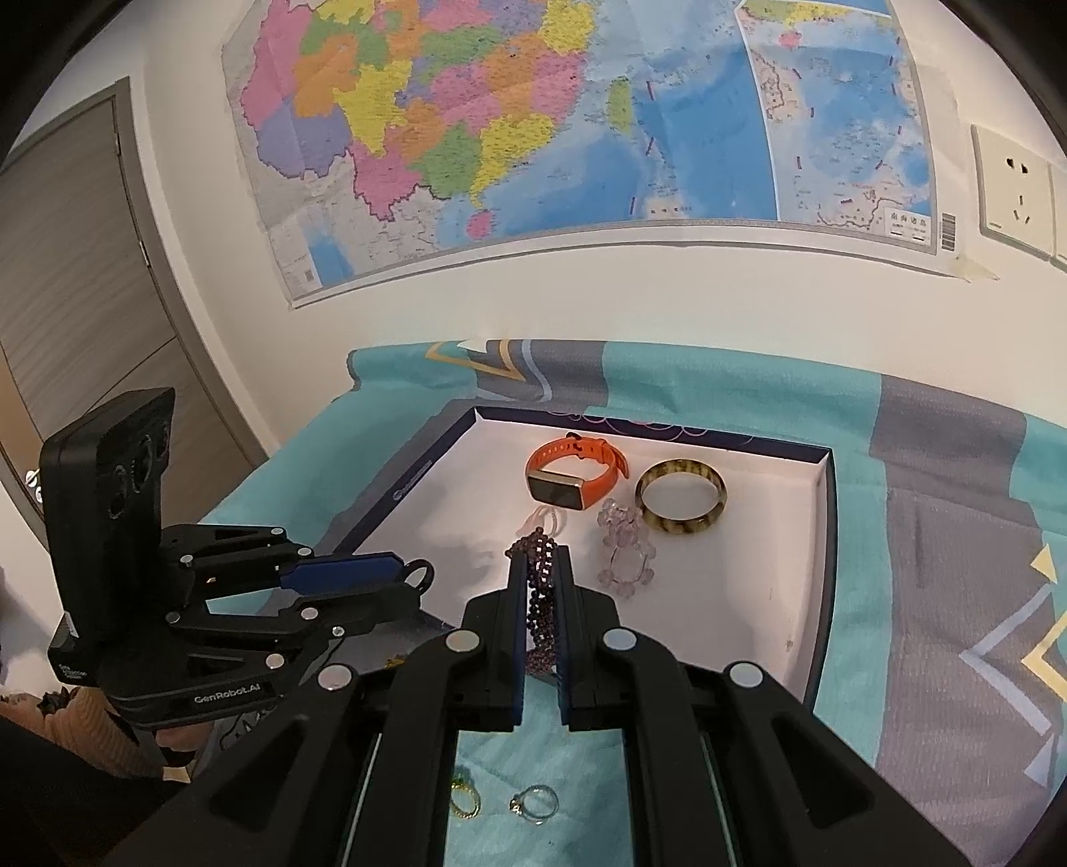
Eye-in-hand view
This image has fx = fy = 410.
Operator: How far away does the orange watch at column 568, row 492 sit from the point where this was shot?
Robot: 10.6 inches
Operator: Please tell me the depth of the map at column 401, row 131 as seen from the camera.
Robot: 12.3 inches
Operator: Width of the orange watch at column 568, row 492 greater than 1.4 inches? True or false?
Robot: true
